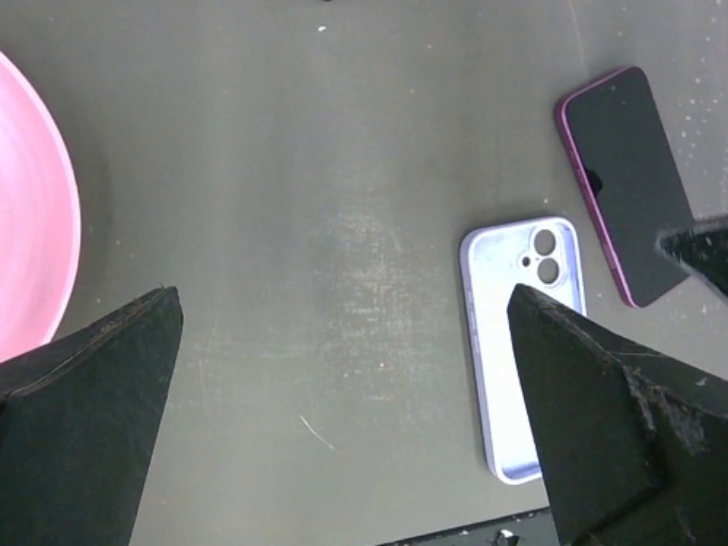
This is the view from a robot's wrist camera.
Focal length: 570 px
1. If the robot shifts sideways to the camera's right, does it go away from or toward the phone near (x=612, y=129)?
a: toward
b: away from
a
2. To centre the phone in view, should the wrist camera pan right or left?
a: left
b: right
b
